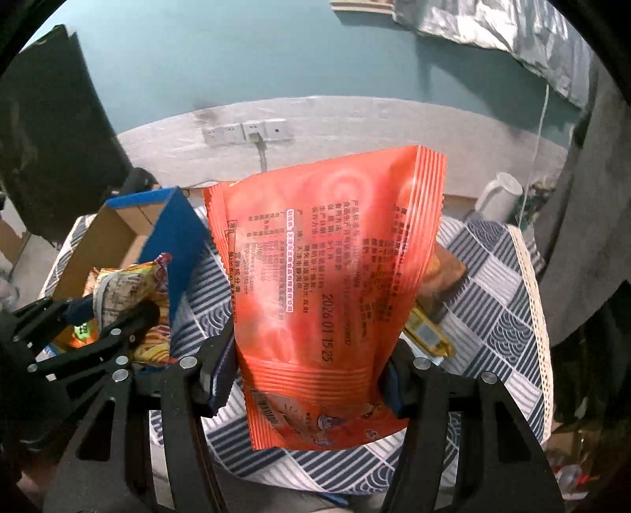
Which is nearest the camera out of the point at (310, 151) and the point at (136, 228)?
Answer:
The point at (136, 228)
Work out how far the big orange-red plastic pouch near (327, 284) is from the camera's viewpoint. [m]
Answer:
0.080 m
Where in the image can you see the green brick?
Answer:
Can't see any green brick
